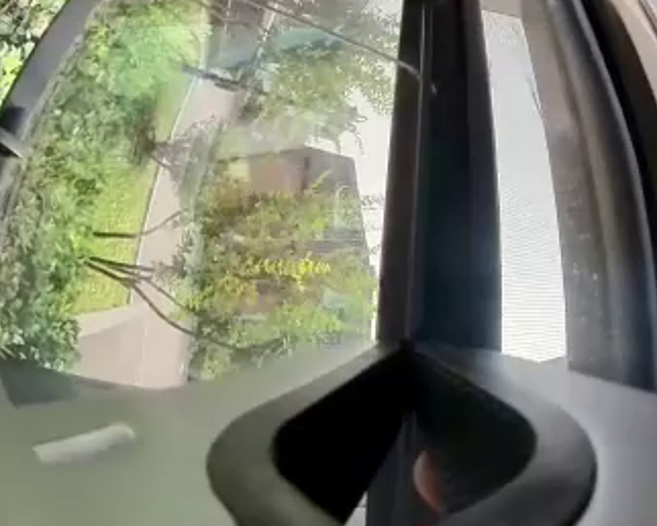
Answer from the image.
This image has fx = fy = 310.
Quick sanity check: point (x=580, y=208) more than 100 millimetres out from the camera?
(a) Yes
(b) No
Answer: (a) Yes
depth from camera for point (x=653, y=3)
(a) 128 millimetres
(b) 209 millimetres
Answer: (b) 209 millimetres
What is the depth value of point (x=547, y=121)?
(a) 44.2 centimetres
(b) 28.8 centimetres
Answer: (b) 28.8 centimetres
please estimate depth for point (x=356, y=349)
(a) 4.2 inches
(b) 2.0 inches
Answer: (a) 4.2 inches
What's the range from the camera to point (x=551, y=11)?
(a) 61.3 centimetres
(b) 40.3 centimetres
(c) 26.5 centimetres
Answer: (c) 26.5 centimetres
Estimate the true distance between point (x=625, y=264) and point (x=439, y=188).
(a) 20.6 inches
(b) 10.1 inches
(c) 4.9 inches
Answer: (b) 10.1 inches
